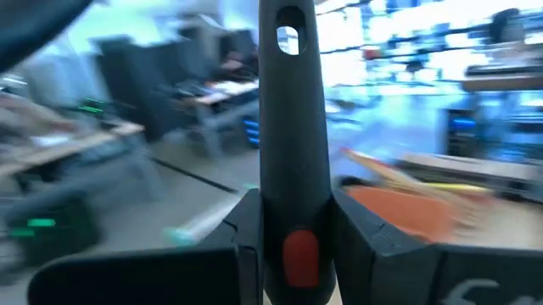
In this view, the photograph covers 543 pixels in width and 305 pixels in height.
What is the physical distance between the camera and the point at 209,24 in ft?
12.941

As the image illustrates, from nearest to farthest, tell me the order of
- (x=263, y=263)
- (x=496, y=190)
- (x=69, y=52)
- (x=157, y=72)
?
(x=263, y=263) → (x=496, y=190) → (x=69, y=52) → (x=157, y=72)

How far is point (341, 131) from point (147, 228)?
2599 mm

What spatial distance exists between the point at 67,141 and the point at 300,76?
2988mm

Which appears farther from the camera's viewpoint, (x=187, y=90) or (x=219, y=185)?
(x=187, y=90)

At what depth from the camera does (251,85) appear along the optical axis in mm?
3895

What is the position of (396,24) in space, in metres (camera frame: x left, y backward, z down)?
(-1.674, -3.699, -1.769)

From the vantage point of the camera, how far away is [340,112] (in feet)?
13.977

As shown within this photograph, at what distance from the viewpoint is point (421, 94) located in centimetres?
386.3

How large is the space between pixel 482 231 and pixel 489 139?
6.936 feet

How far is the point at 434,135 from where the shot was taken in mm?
2941

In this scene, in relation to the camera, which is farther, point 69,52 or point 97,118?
point 69,52

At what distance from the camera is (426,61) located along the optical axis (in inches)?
144.13

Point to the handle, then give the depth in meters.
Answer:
(299, 253), 0.089 meters

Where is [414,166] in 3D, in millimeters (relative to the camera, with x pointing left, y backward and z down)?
(-413, -799, 33)

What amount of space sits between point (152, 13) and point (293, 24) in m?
4.303

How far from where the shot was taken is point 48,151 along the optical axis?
2283 millimetres

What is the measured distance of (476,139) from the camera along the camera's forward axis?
84.57 inches
